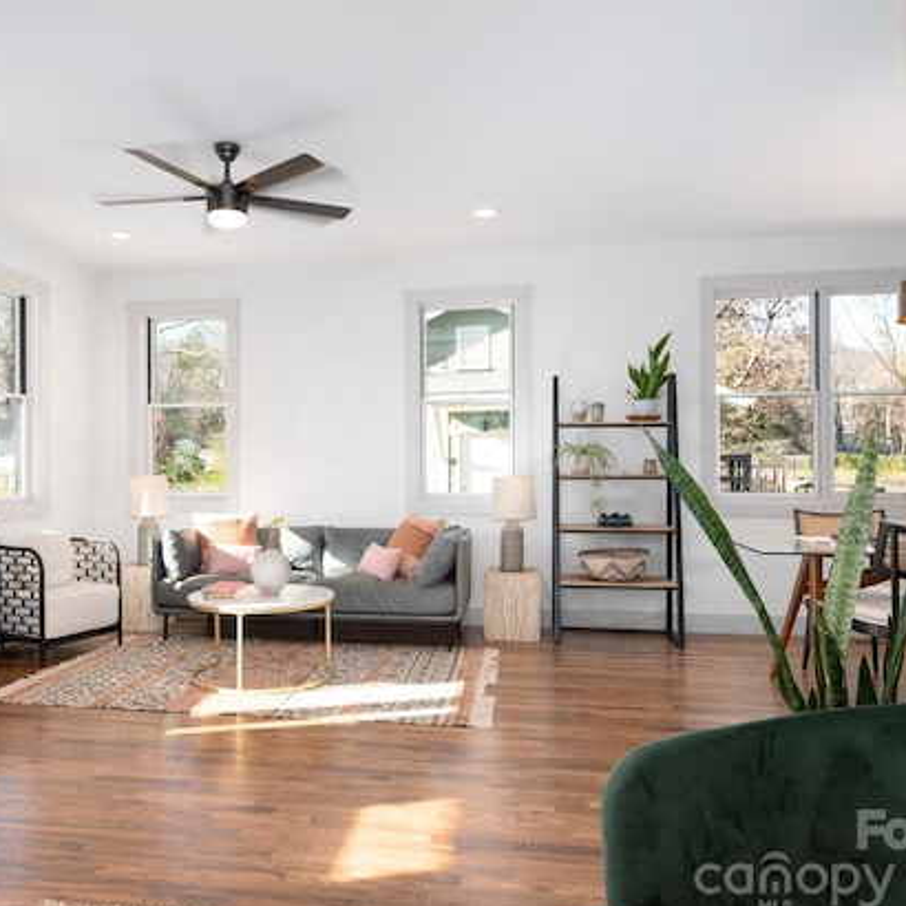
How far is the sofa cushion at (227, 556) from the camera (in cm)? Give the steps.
Edge pixels: (202, 546), (259, 551)
Actual size ≈ 40.6 cm
Size in the image = √((259 − 202)² + (551 − 546)²) = 57 px
Focal length ≈ 870 px
Depth = focal length × actual size / size in the image = 870 × 40.6 / 57 = 619.7 cm
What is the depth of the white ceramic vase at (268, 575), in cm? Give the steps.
Edge pixels: (270, 548), (270, 596)
Actual size ≈ 26.2 cm
Size in the image = 596 − 548 = 48 px
Depth = focal length × actual size / size in the image = 870 × 26.2 / 48 = 474.9 cm
